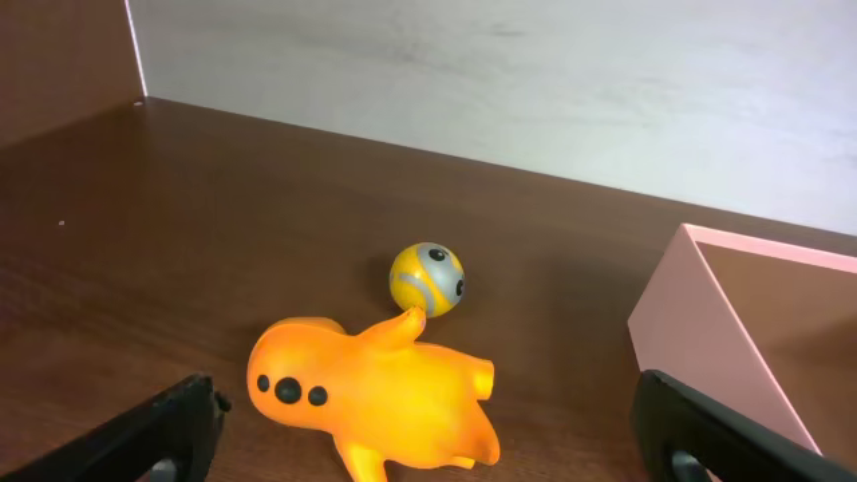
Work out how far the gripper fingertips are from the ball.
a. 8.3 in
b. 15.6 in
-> a
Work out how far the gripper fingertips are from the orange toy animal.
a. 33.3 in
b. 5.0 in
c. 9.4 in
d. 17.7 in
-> b
